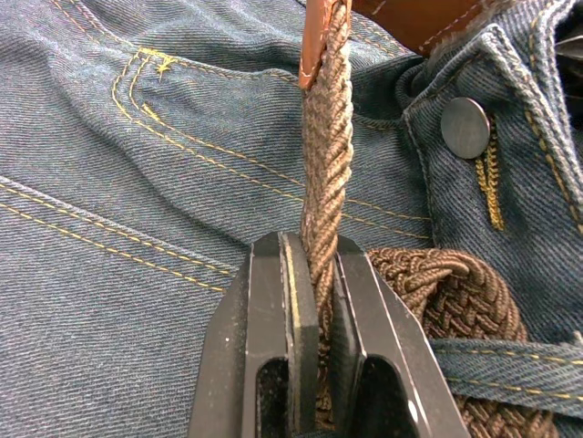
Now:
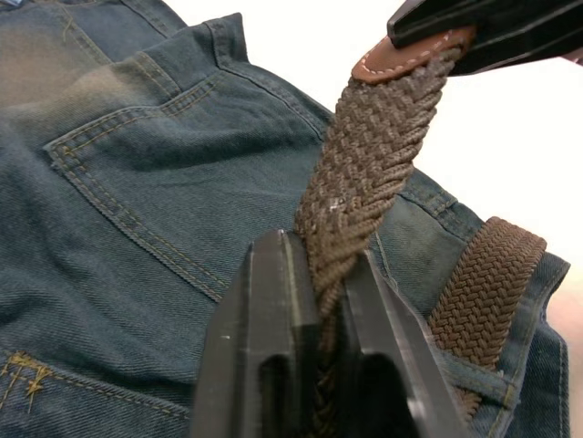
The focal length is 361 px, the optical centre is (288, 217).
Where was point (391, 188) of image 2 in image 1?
moved
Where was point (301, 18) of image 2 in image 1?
out of view
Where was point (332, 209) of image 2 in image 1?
moved
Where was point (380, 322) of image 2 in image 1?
on the gripper
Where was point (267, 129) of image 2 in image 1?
out of view
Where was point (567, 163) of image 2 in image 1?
out of view
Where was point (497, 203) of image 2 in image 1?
out of view
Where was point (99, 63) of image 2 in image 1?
out of view
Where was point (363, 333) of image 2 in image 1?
on the gripper
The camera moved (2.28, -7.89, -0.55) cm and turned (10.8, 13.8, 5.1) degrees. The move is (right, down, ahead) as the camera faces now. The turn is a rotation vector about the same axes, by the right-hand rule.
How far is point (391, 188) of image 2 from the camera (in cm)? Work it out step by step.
Same point in image 1: it moved, so can't triangulate
Depth by eye ≈ 6.8 cm
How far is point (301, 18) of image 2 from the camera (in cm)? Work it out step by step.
Same point in image 1: out of view, so can't triangulate
Depth by eye ≈ 39.3 cm
